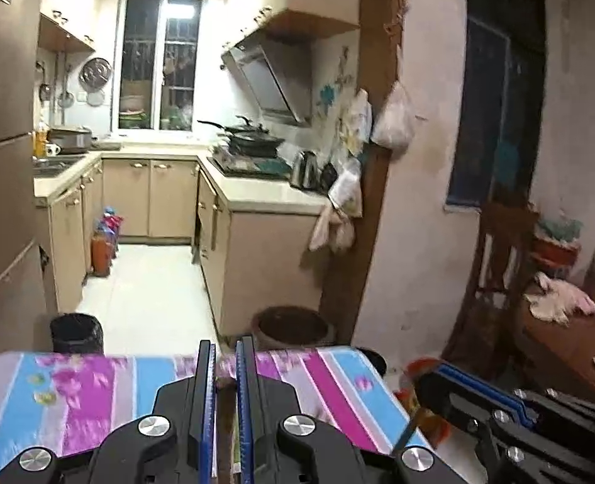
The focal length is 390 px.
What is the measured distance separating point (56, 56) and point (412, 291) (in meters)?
3.221

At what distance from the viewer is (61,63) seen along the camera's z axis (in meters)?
2.646

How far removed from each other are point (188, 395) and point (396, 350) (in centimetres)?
201.2

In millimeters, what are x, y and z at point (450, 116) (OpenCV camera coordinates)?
(700, -550, 1577)

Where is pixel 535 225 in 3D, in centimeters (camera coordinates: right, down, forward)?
(133.3, -9.6, 185.3)

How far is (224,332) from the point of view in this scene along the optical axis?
76.73 inches

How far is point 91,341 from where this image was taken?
1.419 m

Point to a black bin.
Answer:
(77, 333)

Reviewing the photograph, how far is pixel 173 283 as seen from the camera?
2.567 m

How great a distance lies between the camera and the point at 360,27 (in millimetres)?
1566

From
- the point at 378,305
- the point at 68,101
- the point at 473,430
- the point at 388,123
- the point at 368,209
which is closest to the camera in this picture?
the point at 473,430

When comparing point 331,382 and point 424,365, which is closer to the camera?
point 331,382

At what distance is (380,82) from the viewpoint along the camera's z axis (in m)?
1.481

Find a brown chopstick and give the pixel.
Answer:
(225, 449)

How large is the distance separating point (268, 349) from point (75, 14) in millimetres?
2387

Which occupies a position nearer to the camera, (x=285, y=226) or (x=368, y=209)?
(x=368, y=209)

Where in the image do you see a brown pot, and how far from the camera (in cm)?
(291, 326), 186.6 cm

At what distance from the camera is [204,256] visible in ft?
8.331

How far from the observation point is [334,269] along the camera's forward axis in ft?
6.252

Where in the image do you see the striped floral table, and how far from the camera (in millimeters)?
[74,405], 521 millimeters

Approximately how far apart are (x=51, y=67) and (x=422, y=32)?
2810mm
